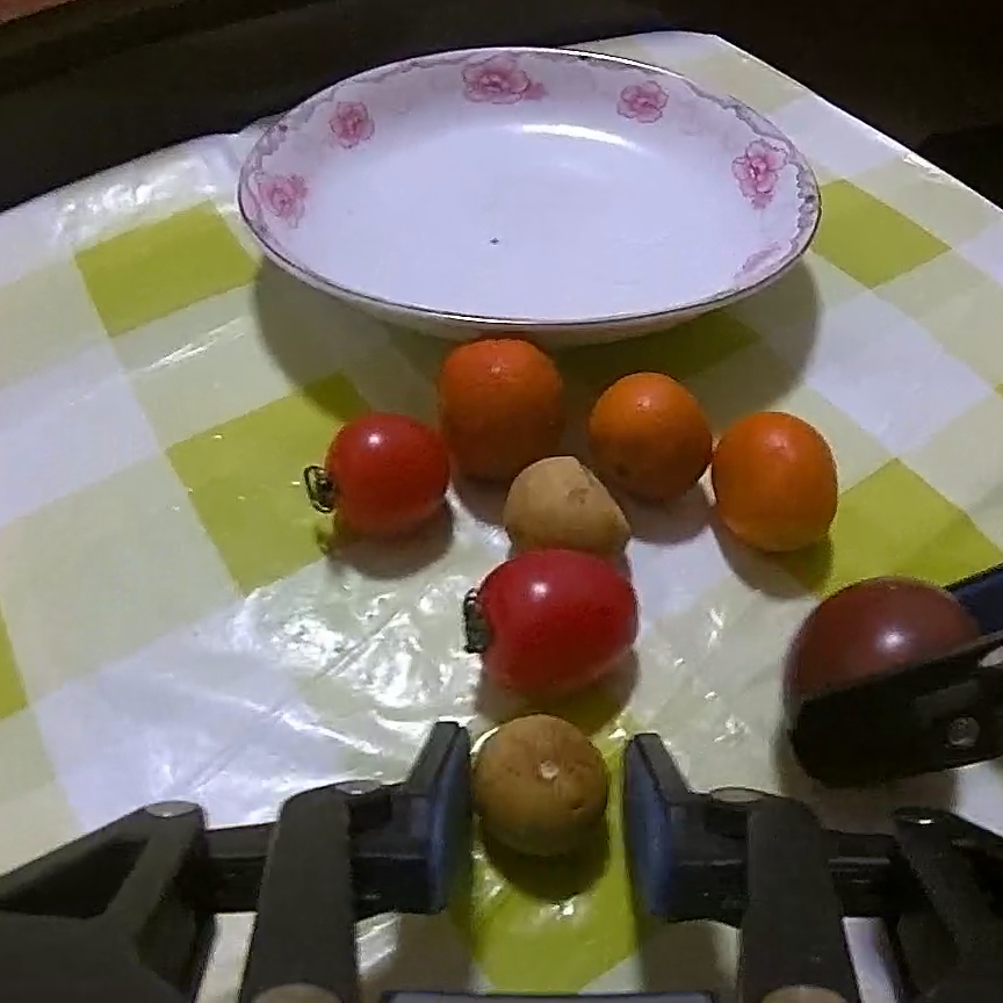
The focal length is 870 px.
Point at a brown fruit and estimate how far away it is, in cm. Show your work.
Position in the image: (542, 785)
Opposite edges: (535, 860), (545, 715)
Size in pixels = √((545 - 535)² + (860 - 715)²) = 145 px
Real size ≈ 2.7 cm
Depth = focal length · real size / size in pixels = 870 · 2.7 / 145 = 16.2 cm
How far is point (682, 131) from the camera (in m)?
0.298
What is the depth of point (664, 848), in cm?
11.3
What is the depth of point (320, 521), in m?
0.205
